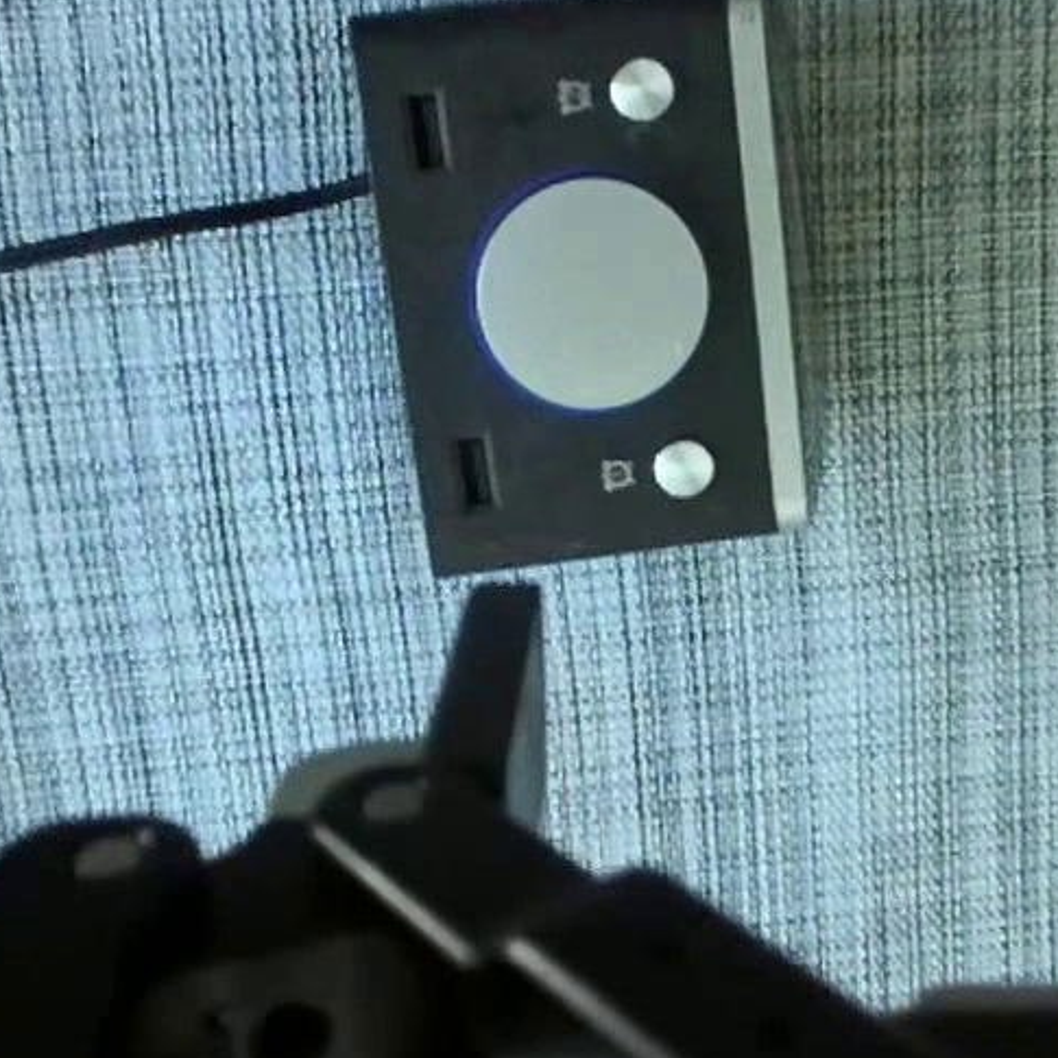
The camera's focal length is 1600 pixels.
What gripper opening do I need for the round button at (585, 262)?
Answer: about 3.8 centimeters
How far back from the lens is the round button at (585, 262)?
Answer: about 26.2 centimeters
